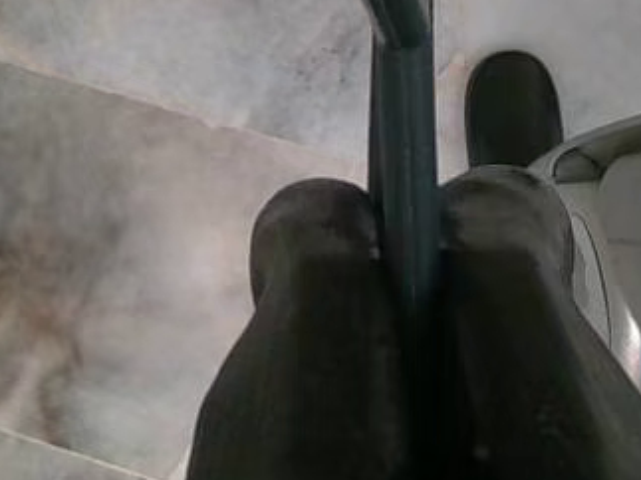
**Question:** point x=12, y=409 or point x=550, y=207 nearer to camera
**Answer:** Point x=550, y=207

**Question:** Work out whether point x=129, y=143 or point x=358, y=258 is the more distant one.
**Answer:** Point x=129, y=143

**Question:** Estimate the distance between the camera and point x=391, y=32. (in centimetres) Round it.
**Answer:** About 7 cm

**Question:** how far apart point x=12, y=409 and point x=550, y=207
(in centimetres) Round it.
**Answer:** About 73 cm

**Question:** So how far away from us is point x=60, y=0 in this picture? (in centimetres) Round it.
**Answer:** About 65 cm

